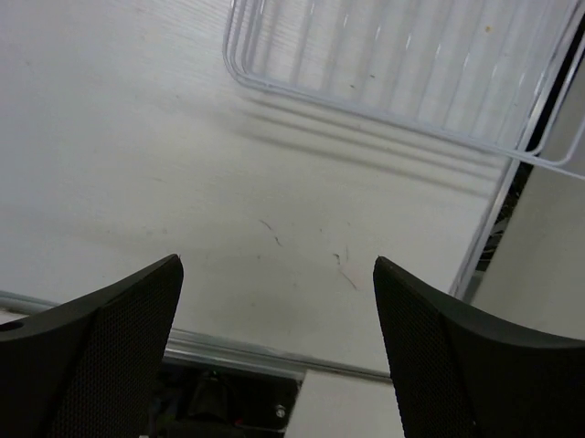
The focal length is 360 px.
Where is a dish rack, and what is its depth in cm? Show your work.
Location: (462, 72)
Edges: (258, 89), (567, 89)
Size in pixels = 567 - 258 = 309 px
True size ~ 32.2 cm
Depth = focal length * true size / size in pixels = 360 * 32.2 / 309 = 37.5 cm
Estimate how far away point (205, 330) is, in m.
0.40
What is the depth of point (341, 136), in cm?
35.8
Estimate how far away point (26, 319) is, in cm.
7.9
